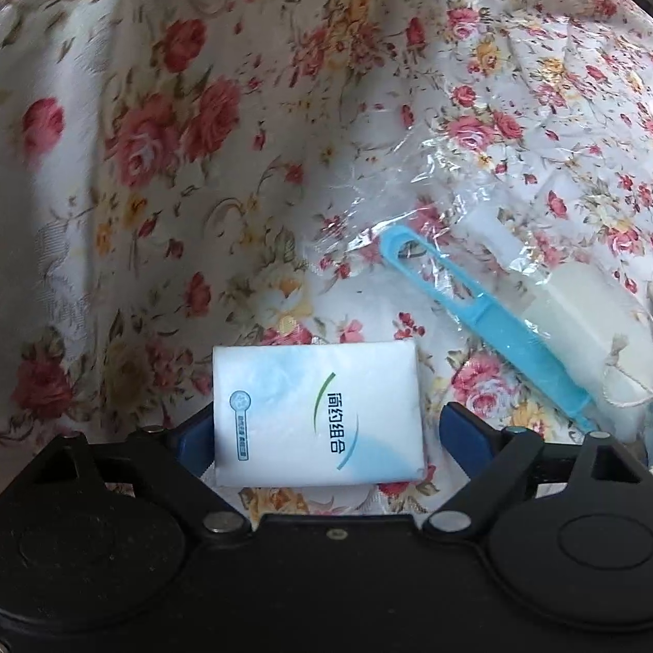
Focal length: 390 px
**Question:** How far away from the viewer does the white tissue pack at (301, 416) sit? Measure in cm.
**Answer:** approx. 12 cm

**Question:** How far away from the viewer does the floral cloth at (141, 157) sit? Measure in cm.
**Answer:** approx. 9 cm

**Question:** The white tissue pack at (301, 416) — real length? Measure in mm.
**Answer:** approx. 67 mm

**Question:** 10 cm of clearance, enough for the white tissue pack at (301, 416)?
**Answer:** yep

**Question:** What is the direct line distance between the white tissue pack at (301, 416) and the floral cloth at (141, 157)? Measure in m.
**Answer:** approx. 0.09 m

